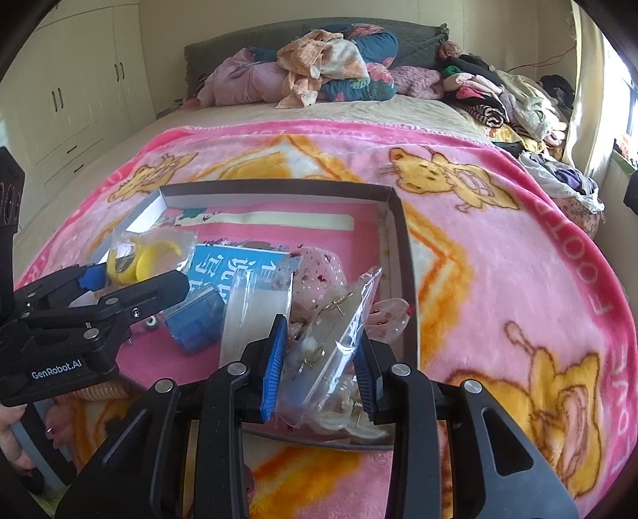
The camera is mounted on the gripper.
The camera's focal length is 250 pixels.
**Is the point at (432,113) nearer to the camera than the pink speckled pouch at (319,272), or the other way round? Return JSON.**
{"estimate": "pink speckled pouch at (319,272)"}

**Is the point at (452,333) nearer to the camera than the point at (418,107), or the other way round? Return JSON.**
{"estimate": "point at (452,333)"}

**Is the point at (274,231) nearer to the camera than the point at (333,73), or the other way round? Return JSON.**
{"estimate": "point at (274,231)"}

**Is the point at (246,94) nearer to the camera than the point at (447,112), or the other way round? Return JSON.**
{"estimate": "point at (447,112)"}

**How far is the point at (452,333) located from the pink speckled pouch at (319,272), in cm? Return JSON.**
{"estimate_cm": 10.7}

